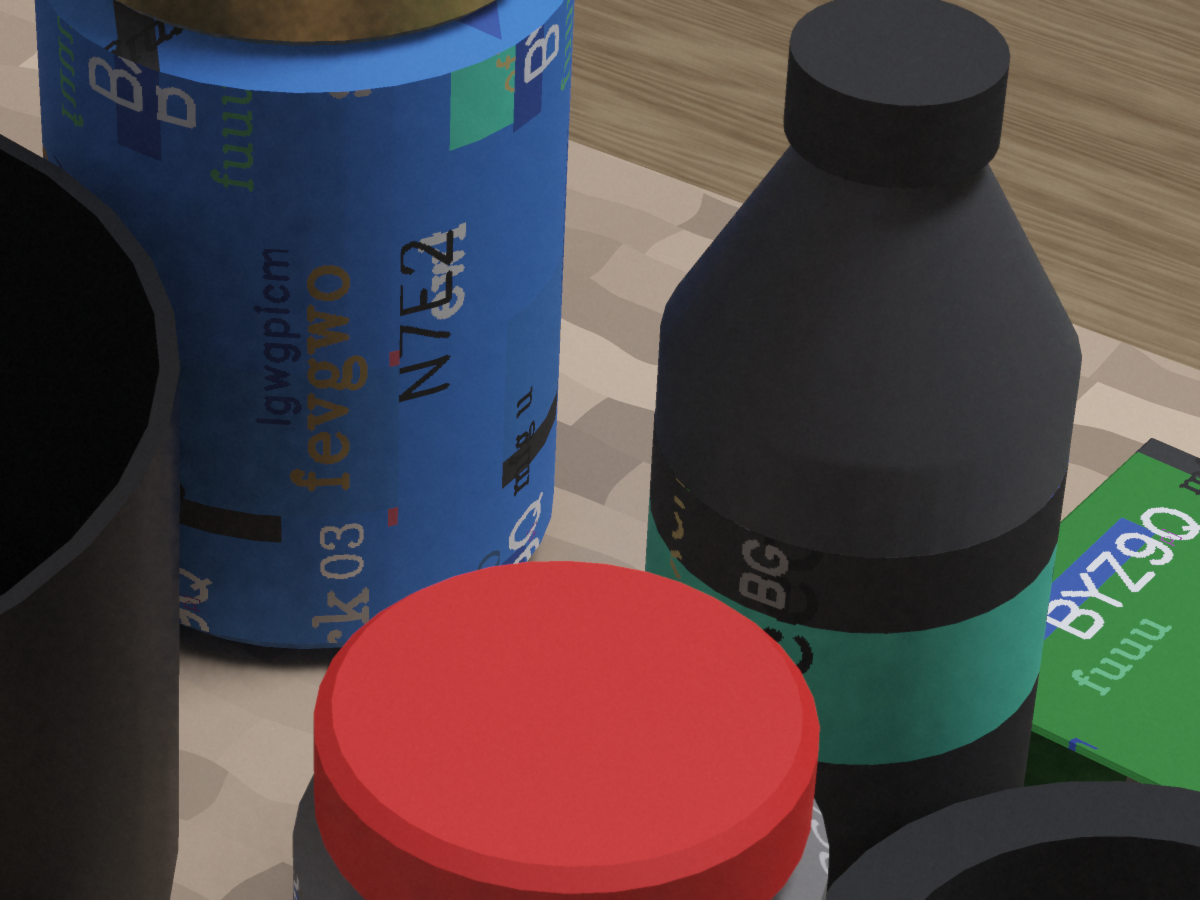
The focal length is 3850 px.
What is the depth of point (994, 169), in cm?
247.1
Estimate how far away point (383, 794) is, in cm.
41.3
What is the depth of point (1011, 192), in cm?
245.0
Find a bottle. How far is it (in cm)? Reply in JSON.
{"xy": [877, 417], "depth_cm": 52.7}
